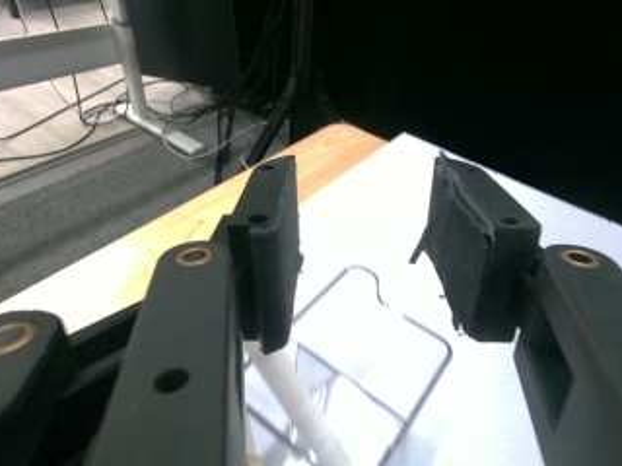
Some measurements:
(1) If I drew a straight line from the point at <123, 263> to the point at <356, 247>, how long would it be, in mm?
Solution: 196 mm
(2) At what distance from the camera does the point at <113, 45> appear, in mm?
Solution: 1528 mm
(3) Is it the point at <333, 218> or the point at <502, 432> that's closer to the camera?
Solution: The point at <502, 432>
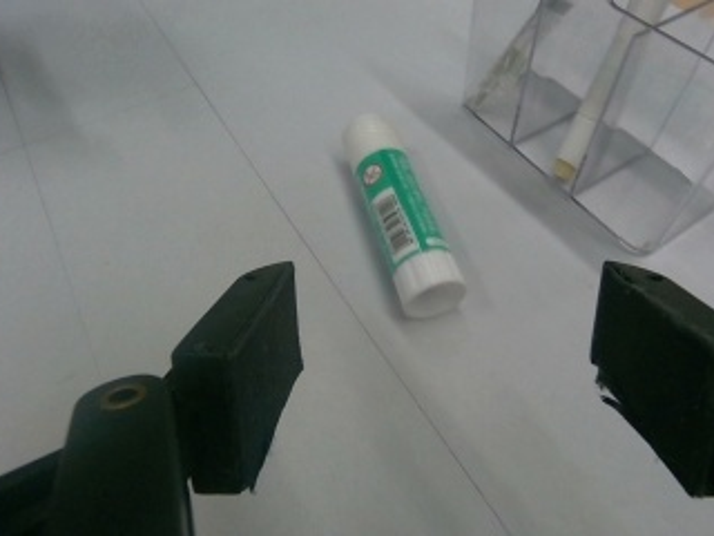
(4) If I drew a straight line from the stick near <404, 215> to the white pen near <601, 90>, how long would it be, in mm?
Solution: 87 mm
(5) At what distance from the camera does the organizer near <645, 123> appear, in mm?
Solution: 162 mm
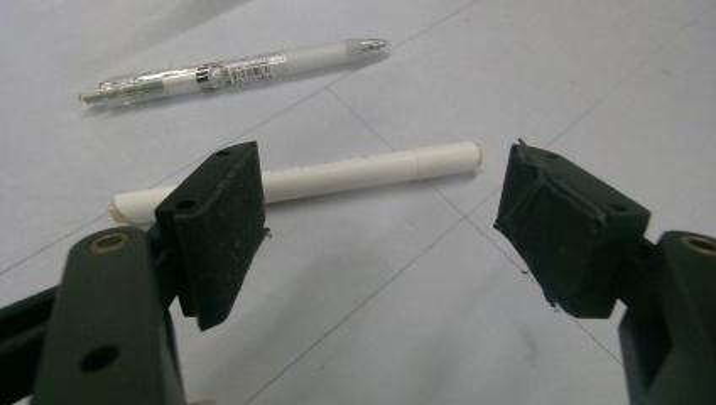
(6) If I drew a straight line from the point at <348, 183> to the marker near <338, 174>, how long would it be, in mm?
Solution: 5 mm
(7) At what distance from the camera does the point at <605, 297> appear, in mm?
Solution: 79 mm
